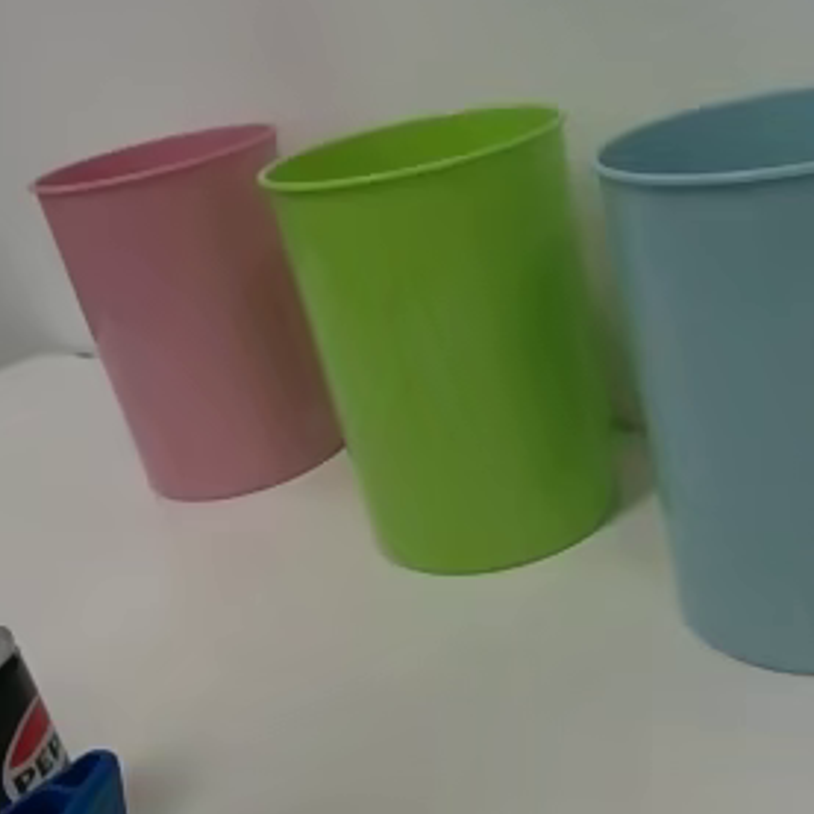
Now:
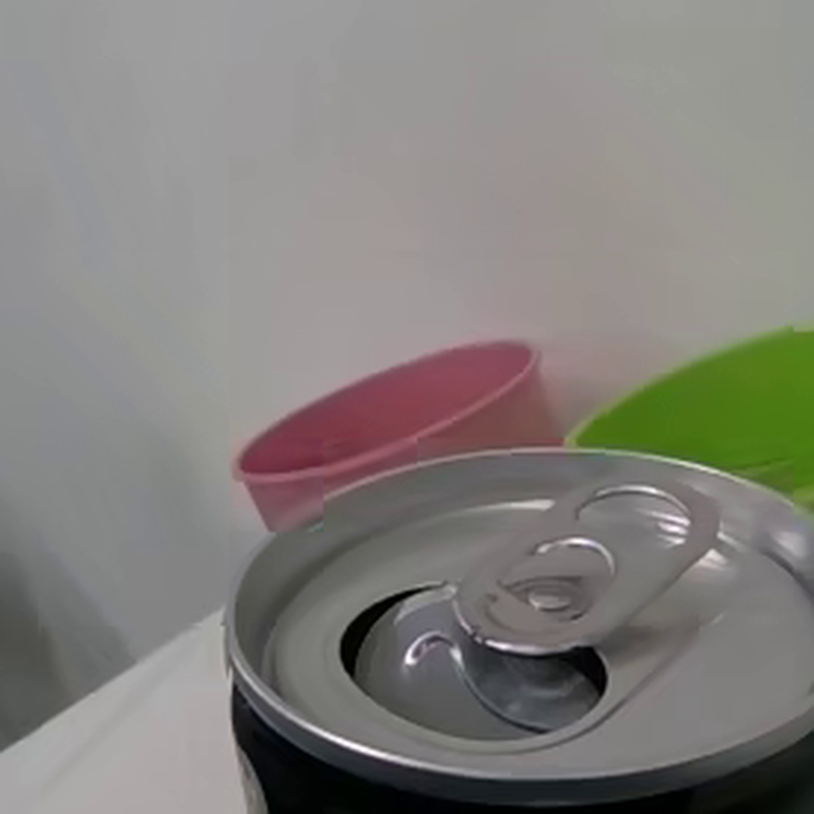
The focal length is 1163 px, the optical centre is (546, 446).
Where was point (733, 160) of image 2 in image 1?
out of view
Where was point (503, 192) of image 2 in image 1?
[262, 8]
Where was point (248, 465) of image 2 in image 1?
[39, 190]
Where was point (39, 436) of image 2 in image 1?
out of view
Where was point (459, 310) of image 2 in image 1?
[223, 105]
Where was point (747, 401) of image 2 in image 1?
[411, 161]
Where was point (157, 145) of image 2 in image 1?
out of view
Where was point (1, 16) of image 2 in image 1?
out of view
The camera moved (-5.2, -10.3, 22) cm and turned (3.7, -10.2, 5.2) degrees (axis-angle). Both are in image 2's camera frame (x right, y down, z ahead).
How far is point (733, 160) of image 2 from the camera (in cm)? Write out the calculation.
Same point in image 1: out of view, so can't triangulate
Depth by eye ≈ 51.7 cm
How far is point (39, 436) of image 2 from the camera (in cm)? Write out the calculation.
Same point in image 1: out of view, so can't triangulate
Depth by eye ≈ 130.5 cm
